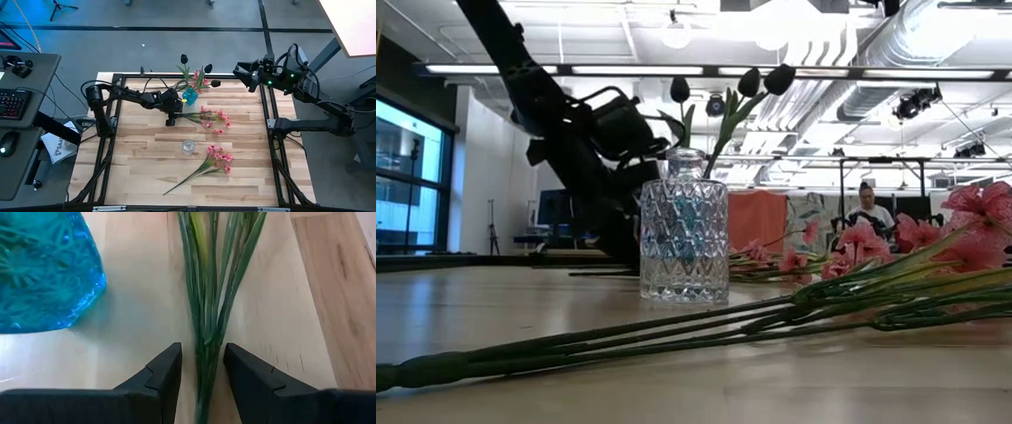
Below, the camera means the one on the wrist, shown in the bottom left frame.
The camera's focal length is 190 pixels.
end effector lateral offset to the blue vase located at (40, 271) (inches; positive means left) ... 2.8
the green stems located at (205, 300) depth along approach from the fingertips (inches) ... 0.5
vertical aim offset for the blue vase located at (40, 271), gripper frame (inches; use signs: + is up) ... 1.9
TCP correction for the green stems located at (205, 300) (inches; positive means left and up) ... 0.0, 1.1
